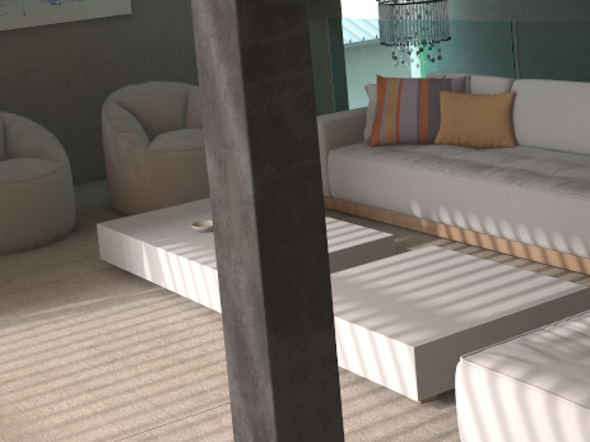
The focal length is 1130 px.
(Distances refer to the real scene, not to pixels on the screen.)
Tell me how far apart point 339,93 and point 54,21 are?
2.63 meters

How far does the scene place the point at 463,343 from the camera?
4.23 metres

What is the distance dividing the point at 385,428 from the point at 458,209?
2.19 meters

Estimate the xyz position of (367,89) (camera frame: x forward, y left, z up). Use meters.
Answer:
(7.17, -0.46, 0.83)

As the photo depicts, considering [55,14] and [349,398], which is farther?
[55,14]

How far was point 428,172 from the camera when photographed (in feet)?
20.3

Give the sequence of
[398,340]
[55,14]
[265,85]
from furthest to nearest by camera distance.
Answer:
[55,14] → [398,340] → [265,85]

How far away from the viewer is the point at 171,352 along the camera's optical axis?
4920mm

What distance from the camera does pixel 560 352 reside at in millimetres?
3549

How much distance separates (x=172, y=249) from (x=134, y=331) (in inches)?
21.1

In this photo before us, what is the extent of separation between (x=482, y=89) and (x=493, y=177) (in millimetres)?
1122

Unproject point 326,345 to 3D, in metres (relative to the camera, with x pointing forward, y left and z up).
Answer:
(1.72, -0.05, -0.18)

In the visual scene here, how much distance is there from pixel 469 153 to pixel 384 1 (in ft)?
10.8

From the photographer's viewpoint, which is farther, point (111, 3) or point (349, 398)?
point (111, 3)

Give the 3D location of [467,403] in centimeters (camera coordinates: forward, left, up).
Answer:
(357, -51, -54)

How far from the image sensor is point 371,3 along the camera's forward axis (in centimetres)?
992

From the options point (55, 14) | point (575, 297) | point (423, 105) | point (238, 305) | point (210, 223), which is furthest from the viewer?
point (55, 14)

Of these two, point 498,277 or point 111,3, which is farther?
point 111,3

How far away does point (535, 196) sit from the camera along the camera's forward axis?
18.3ft

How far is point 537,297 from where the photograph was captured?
4.51m

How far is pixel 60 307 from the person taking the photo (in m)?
5.61

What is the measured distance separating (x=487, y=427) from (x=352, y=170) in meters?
3.33

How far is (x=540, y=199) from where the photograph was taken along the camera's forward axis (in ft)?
18.2
